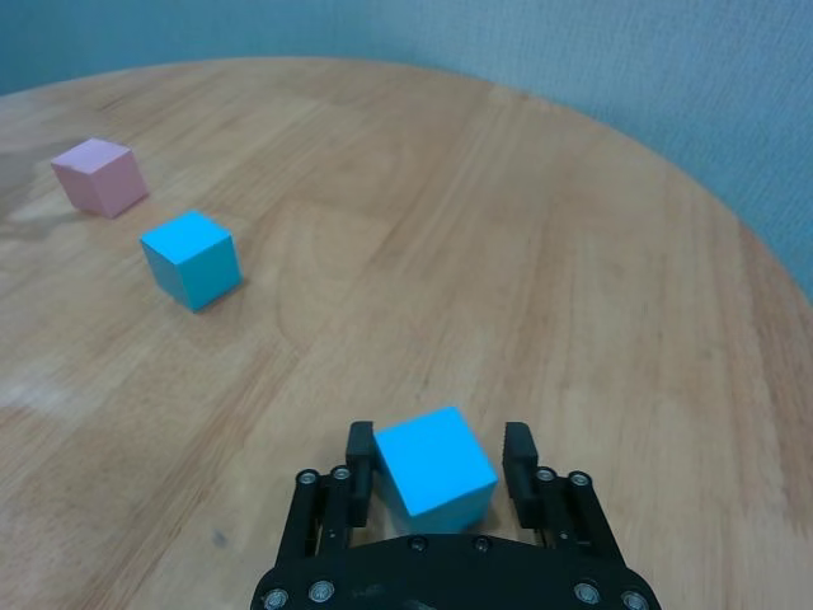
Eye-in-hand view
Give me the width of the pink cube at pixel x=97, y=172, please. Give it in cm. roughly 4.3 centimetres
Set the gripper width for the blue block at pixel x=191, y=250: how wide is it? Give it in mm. roughly 42 millimetres
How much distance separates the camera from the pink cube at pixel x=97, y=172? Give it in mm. roughly 270 millimetres
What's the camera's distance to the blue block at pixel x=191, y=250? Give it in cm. roughly 22.4 centimetres
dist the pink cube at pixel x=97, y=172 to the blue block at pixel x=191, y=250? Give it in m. roughly 0.098 metres
